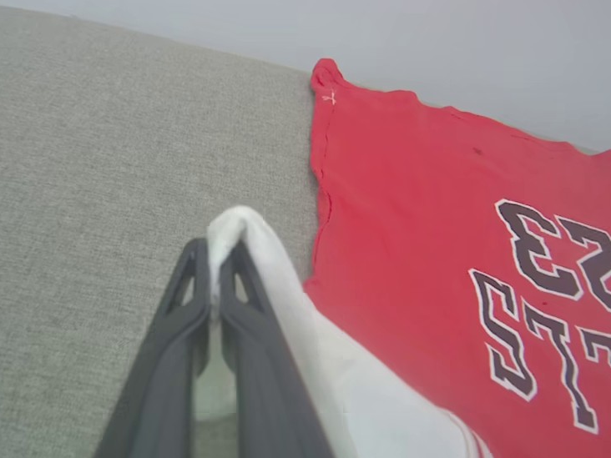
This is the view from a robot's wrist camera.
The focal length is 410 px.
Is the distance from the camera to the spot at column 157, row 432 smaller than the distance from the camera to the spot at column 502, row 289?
Yes
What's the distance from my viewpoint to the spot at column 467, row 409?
Relative to the camera, the spot at column 467, row 409 sits at a depth of 20 centimeters.
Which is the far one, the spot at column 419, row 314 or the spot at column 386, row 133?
Depth comparison of the spot at column 419, row 314 and the spot at column 386, row 133: the farther is the spot at column 386, row 133.
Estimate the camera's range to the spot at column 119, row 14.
The photo places the spot at column 119, row 14 at a depth of 51 centimeters.
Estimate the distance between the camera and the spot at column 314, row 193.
In this image, the depth of the spot at column 314, row 193 is roughly 26 centimeters.
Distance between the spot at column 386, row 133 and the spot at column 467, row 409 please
The distance from the spot at column 386, row 133 to the spot at column 467, row 409 is 22 centimeters.
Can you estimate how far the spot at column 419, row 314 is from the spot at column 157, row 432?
The direct distance between the spot at column 157, row 432 and the spot at column 419, row 314 works out to 19 centimeters.
